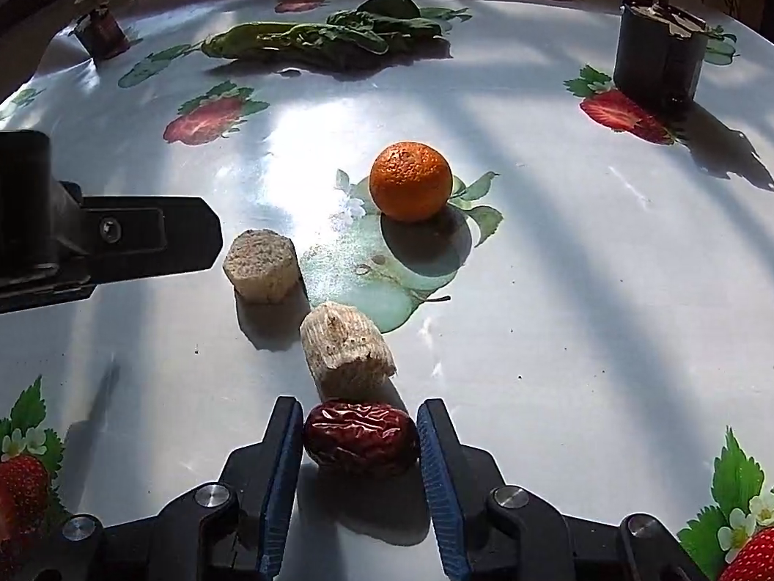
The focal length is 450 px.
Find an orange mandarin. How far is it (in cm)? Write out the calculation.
Pixel: (410, 181)
Edge pixels: (369, 182), (453, 182)
Size in pixels = 453 - 369 = 84 px
Actual size ≈ 3.3 cm
Distance = focal length × actual size / size in pixels = 450 × 3.3 / 84 = 17.7 cm
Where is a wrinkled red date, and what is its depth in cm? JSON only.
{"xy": [360, 440], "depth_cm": 11.1}
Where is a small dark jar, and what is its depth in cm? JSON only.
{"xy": [102, 29], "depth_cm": 45.1}
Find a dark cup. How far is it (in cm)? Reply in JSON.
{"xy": [660, 55], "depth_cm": 18.7}
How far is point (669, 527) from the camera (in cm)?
9.2
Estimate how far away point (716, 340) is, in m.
0.12
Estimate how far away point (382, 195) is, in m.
0.17
